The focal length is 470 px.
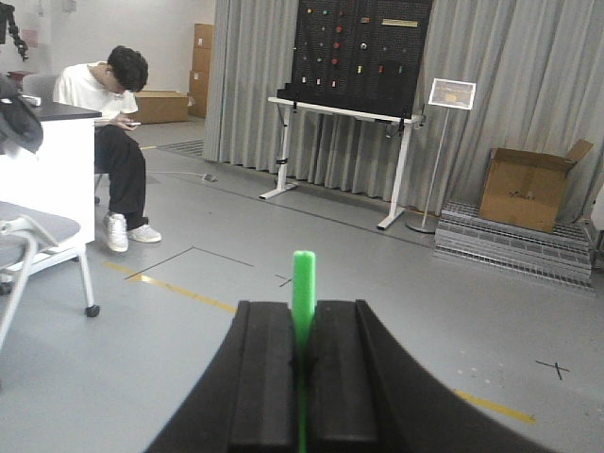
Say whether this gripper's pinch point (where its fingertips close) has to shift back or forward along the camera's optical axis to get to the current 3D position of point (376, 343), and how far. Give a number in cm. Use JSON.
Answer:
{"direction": "back", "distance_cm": 2.5}

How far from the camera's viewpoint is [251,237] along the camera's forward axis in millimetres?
3060

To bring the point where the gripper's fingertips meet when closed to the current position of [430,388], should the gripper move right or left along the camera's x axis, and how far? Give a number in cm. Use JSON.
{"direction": "right", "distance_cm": 2.3}

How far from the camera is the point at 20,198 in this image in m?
2.00

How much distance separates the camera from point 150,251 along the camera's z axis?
267.4 cm

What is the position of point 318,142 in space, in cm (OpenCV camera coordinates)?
(15.7, -64.1, 436.2)

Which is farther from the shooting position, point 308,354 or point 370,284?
point 370,284

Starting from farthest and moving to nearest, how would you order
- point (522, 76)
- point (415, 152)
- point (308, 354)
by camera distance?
1. point (415, 152)
2. point (522, 76)
3. point (308, 354)

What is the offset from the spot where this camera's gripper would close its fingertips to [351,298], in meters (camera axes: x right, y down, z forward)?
(0.257, 0.423, 2.292)

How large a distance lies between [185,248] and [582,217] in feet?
9.86

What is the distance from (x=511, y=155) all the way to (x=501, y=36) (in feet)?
3.51

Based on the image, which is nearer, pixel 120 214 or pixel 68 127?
pixel 68 127

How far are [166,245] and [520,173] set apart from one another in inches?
93.82

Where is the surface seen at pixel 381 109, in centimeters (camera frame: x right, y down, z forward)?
(58.1, -74.4, 339.3)

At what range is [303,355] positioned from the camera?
0.11 metres

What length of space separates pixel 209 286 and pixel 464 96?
221.5 centimetres

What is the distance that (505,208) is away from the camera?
3.30 metres

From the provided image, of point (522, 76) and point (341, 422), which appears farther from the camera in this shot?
point (522, 76)

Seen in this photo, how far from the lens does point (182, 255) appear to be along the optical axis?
8.748 ft

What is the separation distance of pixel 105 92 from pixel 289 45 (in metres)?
2.10

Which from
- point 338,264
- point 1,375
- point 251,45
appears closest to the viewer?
point 1,375

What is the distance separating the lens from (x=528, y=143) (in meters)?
3.72

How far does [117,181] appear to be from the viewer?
8.502 ft

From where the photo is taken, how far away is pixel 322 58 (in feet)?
11.50

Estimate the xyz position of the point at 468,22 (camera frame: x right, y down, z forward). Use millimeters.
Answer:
(1282, -1457, 3616)

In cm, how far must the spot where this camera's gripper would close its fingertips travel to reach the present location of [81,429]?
157.1

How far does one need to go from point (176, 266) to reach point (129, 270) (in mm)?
234
